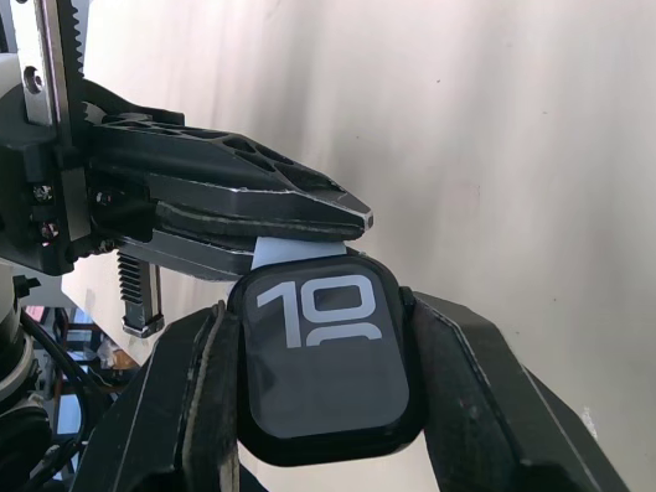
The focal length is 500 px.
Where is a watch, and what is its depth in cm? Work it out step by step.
Location: (326, 352)
Opposite edges: (310, 260), (337, 461)
Size in the image = √((337 − 310)² + (461 − 260)²) = 203 px
Physical size ≈ 3.8 cm
Distance from the camera = focal length × physical size ÷ size in the image = 500 × 3.8 ÷ 203 = 9.4 cm
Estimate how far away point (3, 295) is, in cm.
24.0
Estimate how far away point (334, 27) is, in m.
0.20
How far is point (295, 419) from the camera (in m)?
0.08
